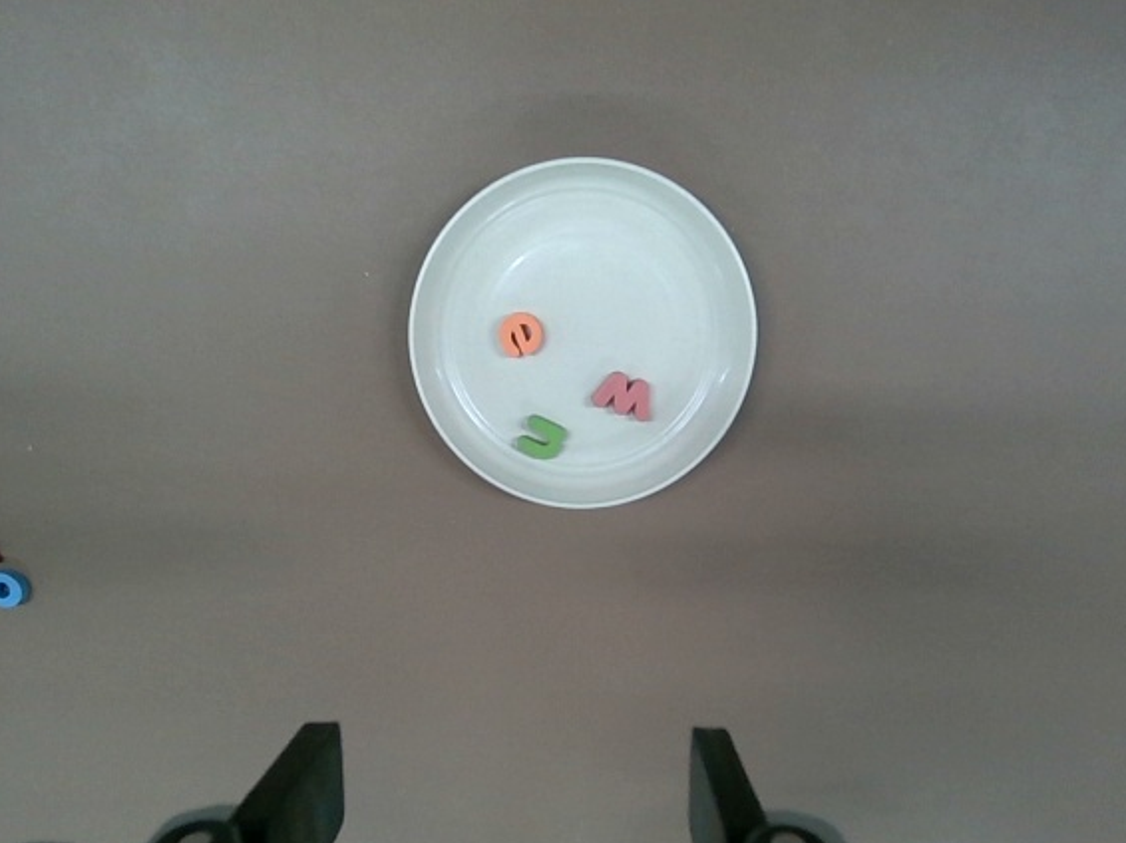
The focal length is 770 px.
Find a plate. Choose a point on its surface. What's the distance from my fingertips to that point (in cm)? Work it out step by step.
Where the fingertips would meet: at (521, 758), depth ≈ 16.4 cm
Plate: at (595, 245), depth ≈ 44.3 cm
Forward = object depth - fingertip depth = 44.3 - 16.4 = 27.9 cm
Right of the fingertips ≈ 2.4 cm
Down from the fingertips ≈ -19.4 cm
Total distance = √(forward² + right² + down²) = √(27.9² + 2.4² + (-19.4)²) = 34.1 cm
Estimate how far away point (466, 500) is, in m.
0.49
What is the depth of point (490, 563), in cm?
50.3
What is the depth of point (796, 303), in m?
0.46
